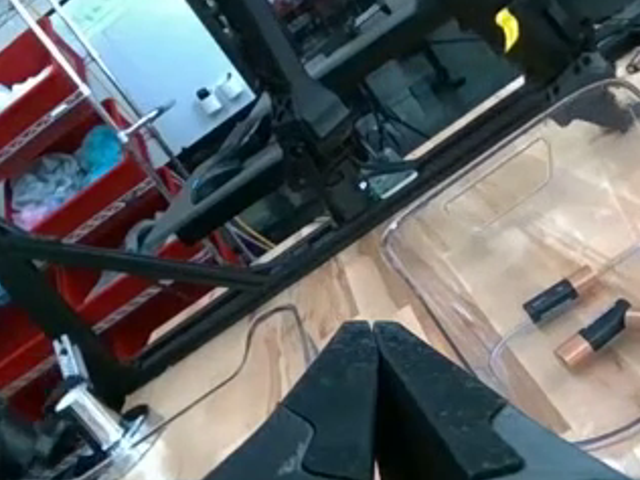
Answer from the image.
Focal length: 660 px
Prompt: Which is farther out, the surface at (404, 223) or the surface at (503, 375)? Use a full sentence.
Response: In terms of distance to the camera, between the surface at (404, 223) and the surface at (503, 375) the larger belongs to the surface at (404, 223).

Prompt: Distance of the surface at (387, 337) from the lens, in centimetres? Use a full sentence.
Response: Judging by eye, the surface at (387, 337) is 9.7 centimetres from the camera.

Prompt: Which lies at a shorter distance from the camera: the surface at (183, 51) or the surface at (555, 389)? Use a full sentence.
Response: For the surface at (183, 51) versus the surface at (555, 389), closer to the camera is the surface at (555, 389).

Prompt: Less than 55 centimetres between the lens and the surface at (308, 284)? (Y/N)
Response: N

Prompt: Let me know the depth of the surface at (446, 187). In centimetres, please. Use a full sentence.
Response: Measured from the camera, the surface at (446, 187) is 72.8 centimetres away.

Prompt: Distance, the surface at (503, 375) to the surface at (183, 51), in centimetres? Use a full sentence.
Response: The surface at (503, 375) and the surface at (183, 51) sit about 241.7 centimetres from each other.

